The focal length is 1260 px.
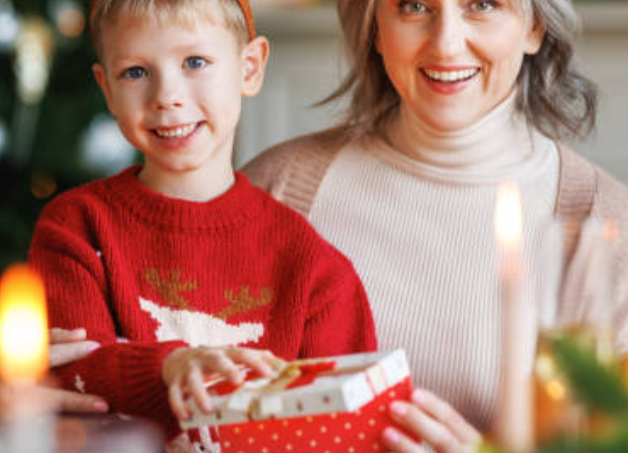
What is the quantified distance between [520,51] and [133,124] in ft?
1.74

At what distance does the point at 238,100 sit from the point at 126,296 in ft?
0.85

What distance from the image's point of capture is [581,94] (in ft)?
5.75

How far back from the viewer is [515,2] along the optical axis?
1581mm

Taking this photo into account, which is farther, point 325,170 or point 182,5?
point 325,170

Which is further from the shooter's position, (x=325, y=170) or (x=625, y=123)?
(x=625, y=123)

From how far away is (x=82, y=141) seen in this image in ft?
11.6

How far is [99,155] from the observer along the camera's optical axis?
11.6 feet

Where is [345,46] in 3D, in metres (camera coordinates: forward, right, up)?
(1.79, 0.04, 0.26)

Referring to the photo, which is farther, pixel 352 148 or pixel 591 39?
pixel 591 39

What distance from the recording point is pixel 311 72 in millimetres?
3841

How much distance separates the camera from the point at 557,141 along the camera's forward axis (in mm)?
1767

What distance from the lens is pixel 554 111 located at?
1.74 m

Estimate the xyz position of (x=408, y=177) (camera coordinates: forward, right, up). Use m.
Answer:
(1.71, 0.13, 0.07)

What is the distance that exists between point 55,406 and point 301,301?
299mm

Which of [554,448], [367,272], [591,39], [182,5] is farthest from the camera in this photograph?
[591,39]

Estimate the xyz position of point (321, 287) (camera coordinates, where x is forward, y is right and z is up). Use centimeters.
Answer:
(145, 1, -7)

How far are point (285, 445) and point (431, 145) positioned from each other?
665 millimetres

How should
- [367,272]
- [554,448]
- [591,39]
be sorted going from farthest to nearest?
[591,39] > [367,272] > [554,448]

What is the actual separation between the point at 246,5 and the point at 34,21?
84.9 inches

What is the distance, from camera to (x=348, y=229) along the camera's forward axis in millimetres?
1689

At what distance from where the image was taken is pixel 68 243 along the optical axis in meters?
1.40

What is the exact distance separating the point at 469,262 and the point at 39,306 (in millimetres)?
972
